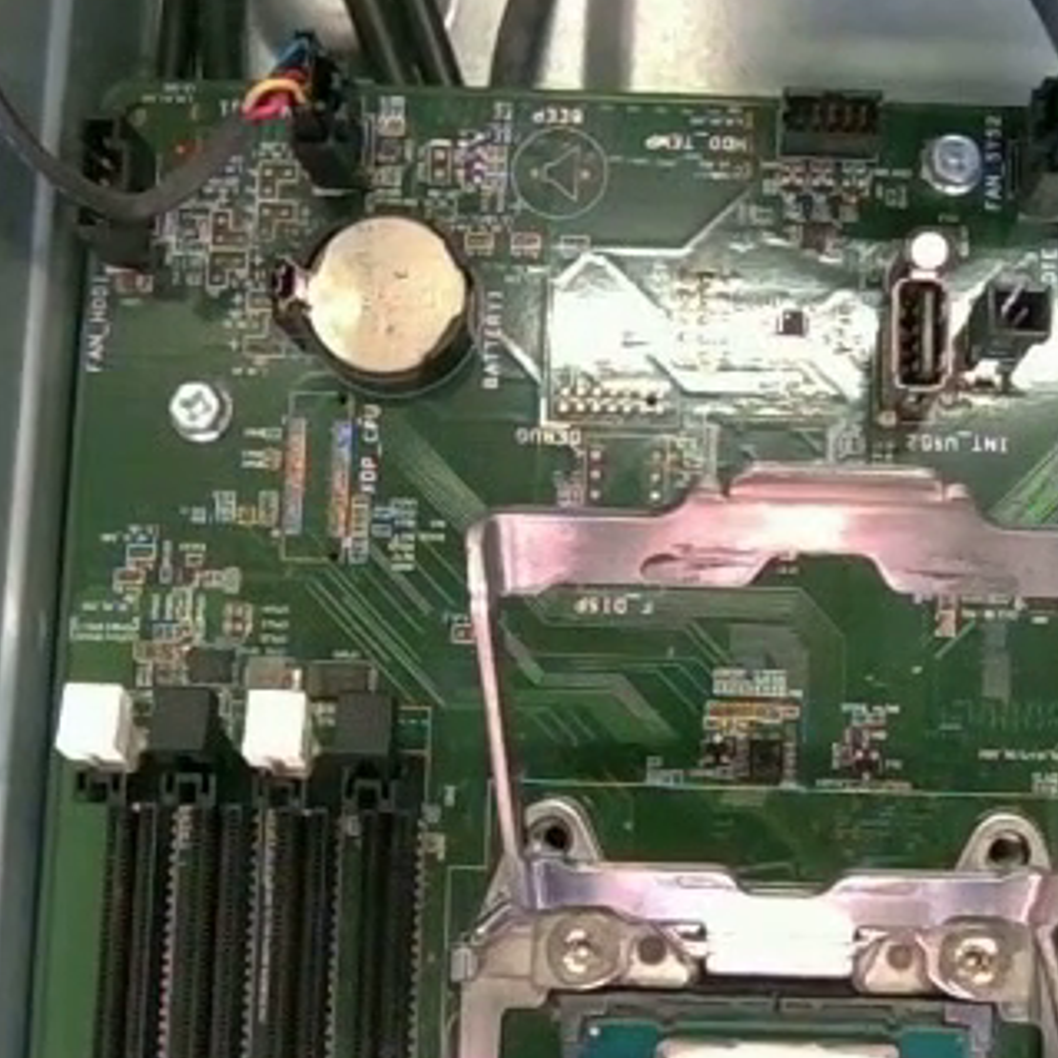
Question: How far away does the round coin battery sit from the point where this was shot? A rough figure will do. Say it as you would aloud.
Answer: One hundred sixty-two millimetres

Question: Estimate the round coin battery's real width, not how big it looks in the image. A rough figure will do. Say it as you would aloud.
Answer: Twenty-three millimetres

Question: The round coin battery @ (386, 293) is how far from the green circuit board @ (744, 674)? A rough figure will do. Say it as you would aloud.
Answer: Sixty-four millimetres

